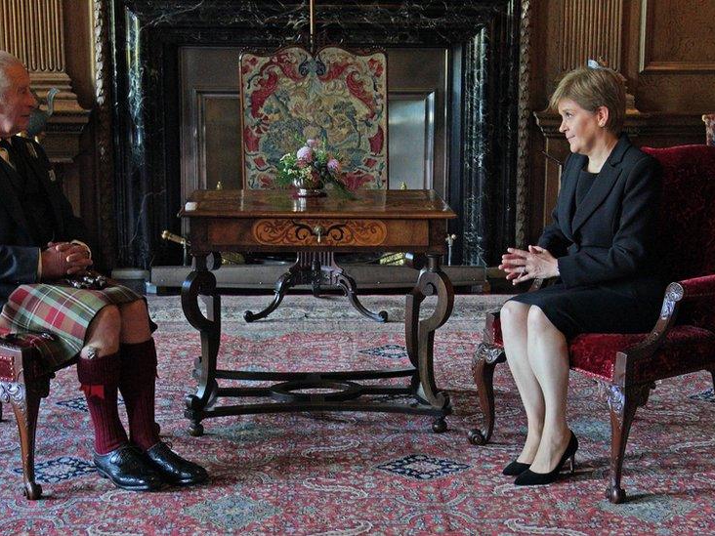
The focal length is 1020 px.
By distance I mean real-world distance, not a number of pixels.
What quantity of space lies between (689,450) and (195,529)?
5.20 ft

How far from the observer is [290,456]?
3.14 m

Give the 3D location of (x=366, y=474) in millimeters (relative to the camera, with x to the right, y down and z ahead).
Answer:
(27, 603, 2995)

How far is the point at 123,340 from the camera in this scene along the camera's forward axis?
9.60 feet

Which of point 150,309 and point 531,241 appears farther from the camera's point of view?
point 531,241

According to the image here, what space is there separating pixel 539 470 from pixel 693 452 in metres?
0.60

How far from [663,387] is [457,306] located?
1.69m

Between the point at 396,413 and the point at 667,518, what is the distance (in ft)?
3.49

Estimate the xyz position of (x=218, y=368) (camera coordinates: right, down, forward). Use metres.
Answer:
(-0.57, 0.41, 4.18)

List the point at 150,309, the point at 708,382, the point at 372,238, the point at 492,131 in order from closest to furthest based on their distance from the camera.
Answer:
the point at 372,238
the point at 708,382
the point at 150,309
the point at 492,131

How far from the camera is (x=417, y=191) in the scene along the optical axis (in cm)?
402

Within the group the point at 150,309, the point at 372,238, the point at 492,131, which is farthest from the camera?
the point at 492,131

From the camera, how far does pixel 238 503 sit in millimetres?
2750

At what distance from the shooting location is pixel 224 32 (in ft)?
20.1

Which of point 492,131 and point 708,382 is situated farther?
point 492,131

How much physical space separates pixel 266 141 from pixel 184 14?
1.56 metres

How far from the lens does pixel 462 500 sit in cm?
279

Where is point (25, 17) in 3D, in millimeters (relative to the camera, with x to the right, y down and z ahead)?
(-1941, -1470, 5918)

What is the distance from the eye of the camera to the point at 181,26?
6050 millimetres

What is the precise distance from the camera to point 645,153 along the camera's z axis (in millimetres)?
3029

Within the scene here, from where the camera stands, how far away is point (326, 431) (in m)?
3.40

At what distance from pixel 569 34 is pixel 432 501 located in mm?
4190
